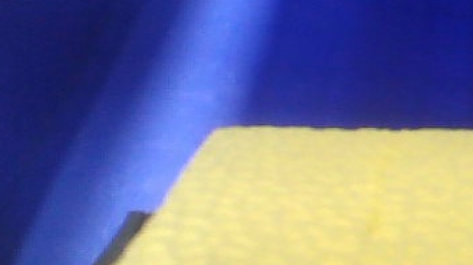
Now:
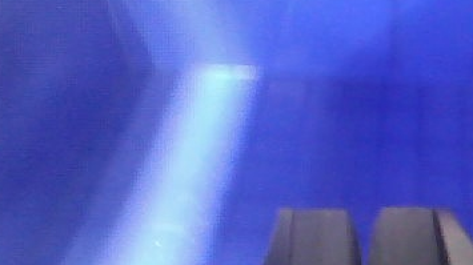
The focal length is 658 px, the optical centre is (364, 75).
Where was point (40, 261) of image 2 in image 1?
[58, 127]
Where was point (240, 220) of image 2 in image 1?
[273, 92]
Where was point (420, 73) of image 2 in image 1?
out of view
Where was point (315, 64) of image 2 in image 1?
out of view
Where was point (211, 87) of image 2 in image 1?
out of view
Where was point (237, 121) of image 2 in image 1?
out of view
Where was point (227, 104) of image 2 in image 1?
out of view
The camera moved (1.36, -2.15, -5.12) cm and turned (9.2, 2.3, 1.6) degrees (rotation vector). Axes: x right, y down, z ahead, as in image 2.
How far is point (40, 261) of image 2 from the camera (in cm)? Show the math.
Same point in image 1: (58, 127)
Lens distortion: small
With the camera's turn undone = (58, 127) rotated by (-9.2, -2.3, -1.6) degrees = (19, 247)
Parallax in x = 19 - 40 = -21 px
Pixels from centre = 19 - 364 = -345 px
Depth = (focal length * move right - pixels from centre * move ahead) / parallax = (658 * 1.36 - (-345) * (-5.12)) / (-21) = (894.88 - 1766.4) / (-21) = -871.52 / (-21) = 41.5 cm
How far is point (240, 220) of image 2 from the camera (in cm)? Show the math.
Same point in image 1: (273, 92)
Lens distortion: small
With the camera's turn undone = (273, 92) rotated by (-9.2, -2.3, -1.6) degrees = (246, 203)
Parallax in y = 203 - 220 = -17 px
Pixels from centre = 203 - 75 = 128 px
Depth = (focal length * move down - pixels from centre * move ahead) / parallax = (658 * (-2.15) - 128 * (-5.12)) / (-17) = (-1414.7 - (-655.36)) / (-17) = -759.34 / (-17) = 44.7 cm
